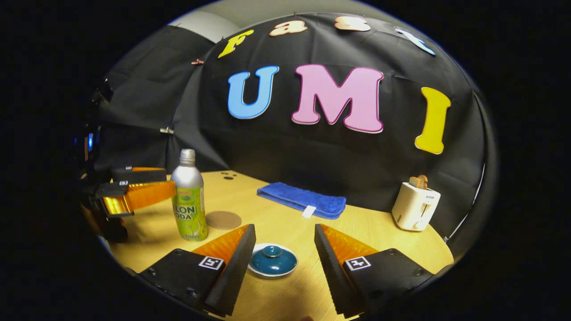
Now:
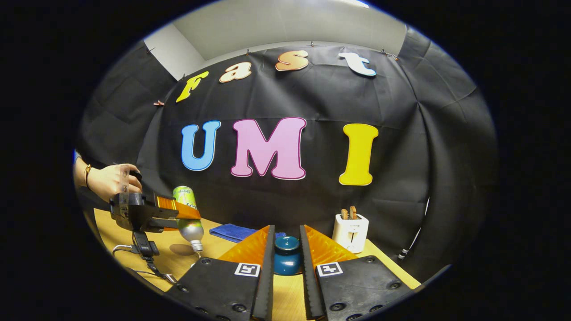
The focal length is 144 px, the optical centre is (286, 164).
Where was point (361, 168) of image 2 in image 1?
[436, 134]
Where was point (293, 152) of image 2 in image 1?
[370, 102]
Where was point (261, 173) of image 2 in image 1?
[331, 121]
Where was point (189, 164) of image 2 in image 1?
[237, 112]
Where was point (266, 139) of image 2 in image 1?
[339, 85]
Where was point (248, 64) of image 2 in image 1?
[300, 22]
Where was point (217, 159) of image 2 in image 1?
[273, 106]
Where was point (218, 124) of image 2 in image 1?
[276, 69]
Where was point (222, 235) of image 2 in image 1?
[273, 197]
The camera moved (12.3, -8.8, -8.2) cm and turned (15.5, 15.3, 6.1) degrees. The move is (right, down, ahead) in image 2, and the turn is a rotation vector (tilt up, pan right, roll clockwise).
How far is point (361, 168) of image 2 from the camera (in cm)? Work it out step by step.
Same point in image 1: (436, 134)
Lens distortion: too large to triangulate
Estimated depth ≈ 51.3 cm
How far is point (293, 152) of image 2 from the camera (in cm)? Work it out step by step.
Same point in image 1: (370, 102)
Lens distortion: too large to triangulate
Estimated depth ≈ 60.5 cm
